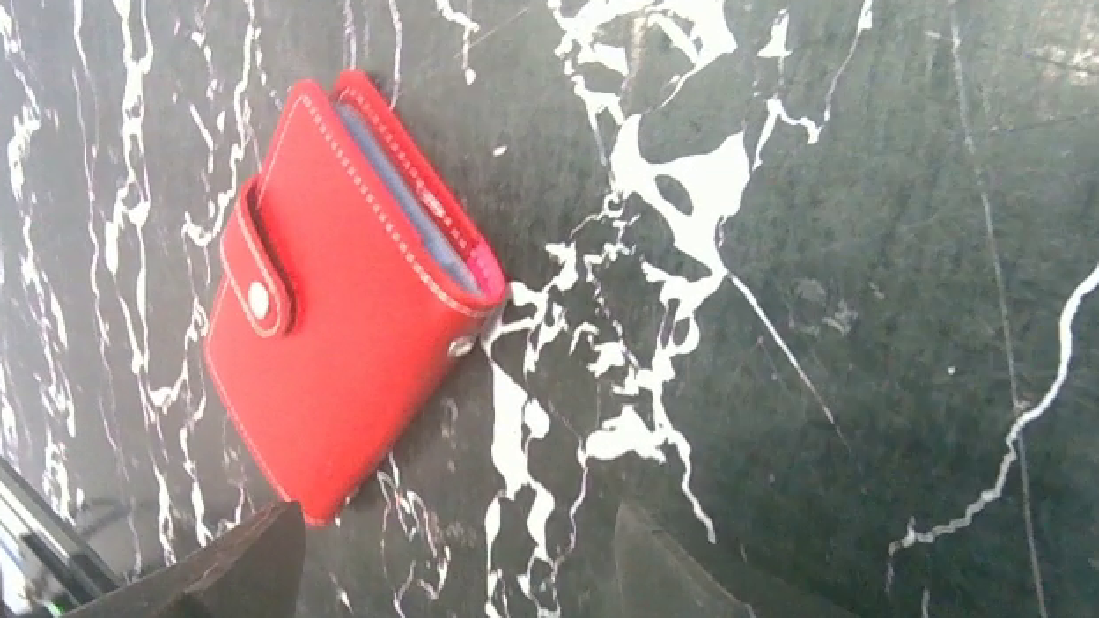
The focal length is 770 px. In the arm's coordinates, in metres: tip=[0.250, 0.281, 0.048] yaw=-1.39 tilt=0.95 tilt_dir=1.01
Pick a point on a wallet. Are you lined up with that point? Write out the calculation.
Wallet: at (365, 286)
Spot straight below the gripper: (568, 471)
Gap right in the picture ≈ -0.047 m
Gap up in the picture ≈ 0.039 m
Picture right, in the arm's axes = (cos(yaw), sin(yaw)) = (cos(-1.39), sin(-1.39)) = (0.180, -0.984)
Picture up, in the arm's axes = (-sin(yaw), cos(yaw)) = (0.984, 0.180)
Move = gap right * picture right + gap up * picture up = -0.047 * (0.180, -0.984) + 0.039 * (0.984, 0.180) = (0.030, 0.053) m
Goal = tip + move = (0.250, 0.281) + (0.030, 0.053) = (0.280, 0.334) m
Distance to move = sqrt(0.030^2 + 0.053^2) = 0.061 m
Lined up (within 0.02 m)? 0.061 >= 0.02, so no
